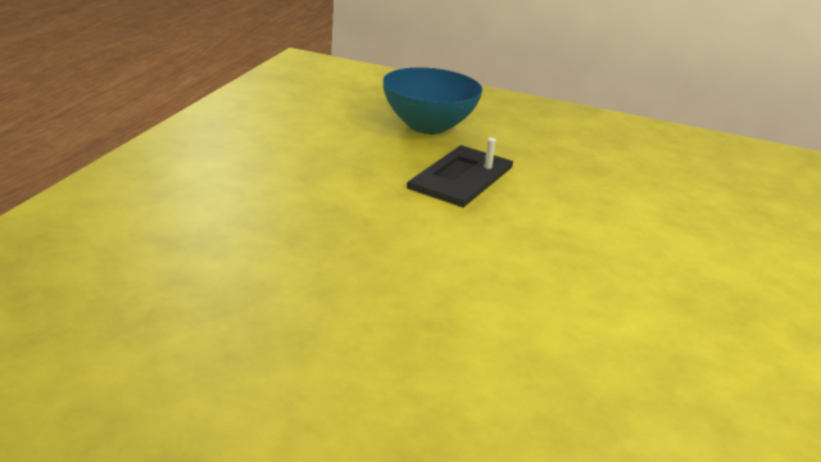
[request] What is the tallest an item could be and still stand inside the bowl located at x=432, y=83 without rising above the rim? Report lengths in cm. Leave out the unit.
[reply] 5.0
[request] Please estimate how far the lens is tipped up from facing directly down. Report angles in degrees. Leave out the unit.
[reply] 61
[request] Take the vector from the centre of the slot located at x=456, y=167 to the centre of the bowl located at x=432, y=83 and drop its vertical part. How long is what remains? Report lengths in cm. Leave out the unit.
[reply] 13.6
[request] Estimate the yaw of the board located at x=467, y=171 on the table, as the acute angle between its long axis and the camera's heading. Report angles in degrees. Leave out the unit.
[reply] 27
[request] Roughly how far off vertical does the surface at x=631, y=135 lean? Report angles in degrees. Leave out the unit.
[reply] 90
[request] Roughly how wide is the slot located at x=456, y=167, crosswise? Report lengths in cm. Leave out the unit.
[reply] 2.6
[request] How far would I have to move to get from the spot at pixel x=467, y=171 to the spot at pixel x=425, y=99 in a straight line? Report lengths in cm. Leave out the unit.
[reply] 18.8
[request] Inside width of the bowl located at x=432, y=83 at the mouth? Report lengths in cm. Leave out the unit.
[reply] 12.0
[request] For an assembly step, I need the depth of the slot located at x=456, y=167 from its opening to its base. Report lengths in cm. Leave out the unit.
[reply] 0.6
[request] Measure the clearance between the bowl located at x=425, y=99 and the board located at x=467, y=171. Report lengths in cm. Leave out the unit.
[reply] 3.2
